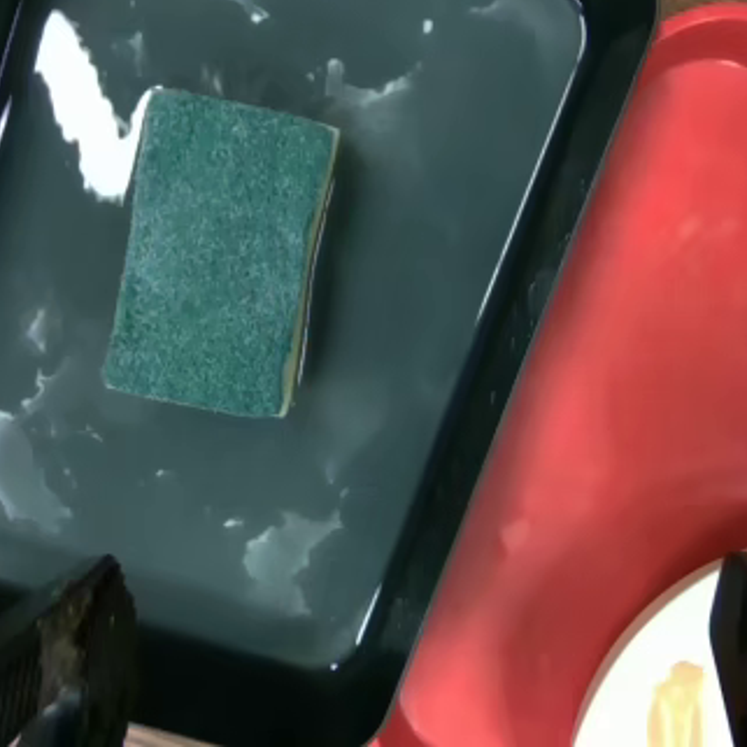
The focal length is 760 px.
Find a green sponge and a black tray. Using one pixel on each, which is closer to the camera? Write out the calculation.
Green sponge: pixel (233, 161), depth: about 21.6 cm
Black tray: pixel (440, 29), depth: about 24.2 cm
Compare the depths: 21.6 < 24.2
Answer: green sponge
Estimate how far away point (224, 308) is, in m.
0.221
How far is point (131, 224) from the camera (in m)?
0.242
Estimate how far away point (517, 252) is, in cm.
25.2
